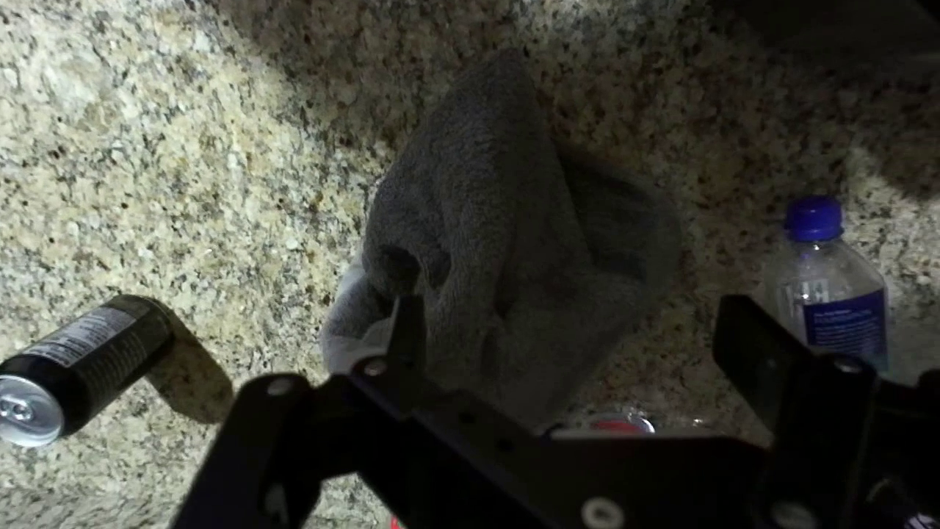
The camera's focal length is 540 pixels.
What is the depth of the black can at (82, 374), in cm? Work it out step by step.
True size ≈ 6.3 cm
Edge pixels: (56, 330), (103, 409)
Apparent size = √((103 − 56)² + (409 − 330)²) = 92 px
Depth = focal length × true size ÷ apparent size = 540 × 6.3 ÷ 92 = 37.0 cm
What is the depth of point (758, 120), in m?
0.367
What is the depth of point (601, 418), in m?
0.453
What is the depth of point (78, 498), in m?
0.530
